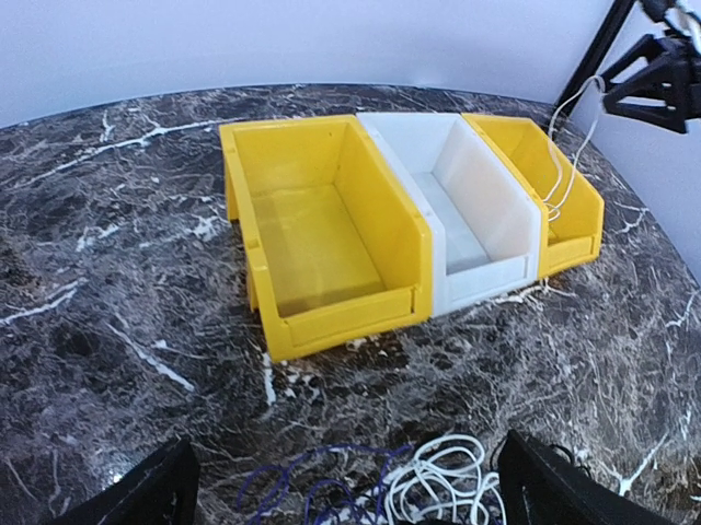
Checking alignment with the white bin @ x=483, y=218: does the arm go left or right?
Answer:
right
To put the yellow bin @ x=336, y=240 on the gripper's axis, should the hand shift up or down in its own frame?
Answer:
down
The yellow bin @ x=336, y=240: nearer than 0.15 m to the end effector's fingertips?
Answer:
No.
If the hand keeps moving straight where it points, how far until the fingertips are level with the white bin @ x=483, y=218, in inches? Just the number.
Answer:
10.9
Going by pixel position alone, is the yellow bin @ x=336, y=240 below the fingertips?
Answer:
No.
